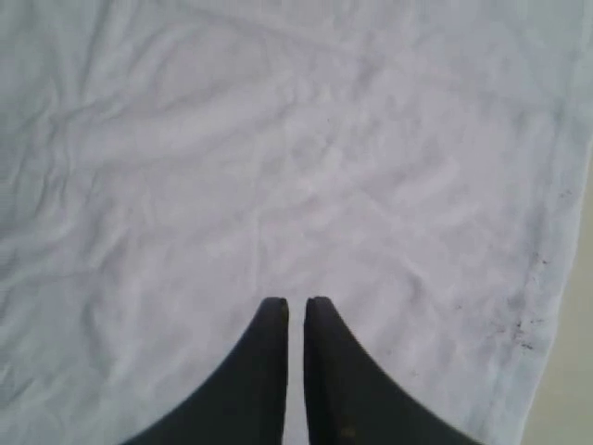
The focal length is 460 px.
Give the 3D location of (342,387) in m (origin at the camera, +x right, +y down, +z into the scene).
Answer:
(0.008, 0.030, 0.076)

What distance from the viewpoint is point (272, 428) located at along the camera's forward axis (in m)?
0.066

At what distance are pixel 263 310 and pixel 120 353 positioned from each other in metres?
0.217

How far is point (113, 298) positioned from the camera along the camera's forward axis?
0.291 meters

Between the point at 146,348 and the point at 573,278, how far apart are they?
0.826 ft

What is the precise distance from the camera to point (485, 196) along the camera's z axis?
268mm

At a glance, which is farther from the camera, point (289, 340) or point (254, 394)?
point (289, 340)

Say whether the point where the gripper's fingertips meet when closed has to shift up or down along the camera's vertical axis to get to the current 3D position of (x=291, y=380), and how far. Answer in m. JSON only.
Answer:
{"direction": "down", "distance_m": 0.072}

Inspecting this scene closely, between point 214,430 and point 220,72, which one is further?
point 220,72

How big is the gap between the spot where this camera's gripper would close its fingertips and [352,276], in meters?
0.157

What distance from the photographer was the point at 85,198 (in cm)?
30.1

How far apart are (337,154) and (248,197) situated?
0.062 metres

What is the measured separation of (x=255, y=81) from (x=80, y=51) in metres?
0.125

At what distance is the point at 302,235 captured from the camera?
280 millimetres

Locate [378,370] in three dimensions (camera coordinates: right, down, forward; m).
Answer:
(0.015, 0.030, 0.083)

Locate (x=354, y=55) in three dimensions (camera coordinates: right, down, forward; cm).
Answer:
(3.7, -9.4, 28.9)

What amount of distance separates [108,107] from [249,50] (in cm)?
10.2

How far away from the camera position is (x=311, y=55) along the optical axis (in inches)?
11.52

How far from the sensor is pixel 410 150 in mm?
277

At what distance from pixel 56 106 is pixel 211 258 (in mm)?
151

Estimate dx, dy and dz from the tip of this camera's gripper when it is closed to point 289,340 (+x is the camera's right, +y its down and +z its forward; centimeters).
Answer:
(-0.3, 4.9, 15.4)

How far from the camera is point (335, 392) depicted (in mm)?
75

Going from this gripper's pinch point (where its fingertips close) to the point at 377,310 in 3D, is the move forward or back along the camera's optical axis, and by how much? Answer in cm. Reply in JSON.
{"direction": "forward", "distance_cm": 14.9}

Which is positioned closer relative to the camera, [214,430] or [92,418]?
[214,430]

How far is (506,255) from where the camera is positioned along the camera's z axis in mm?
262
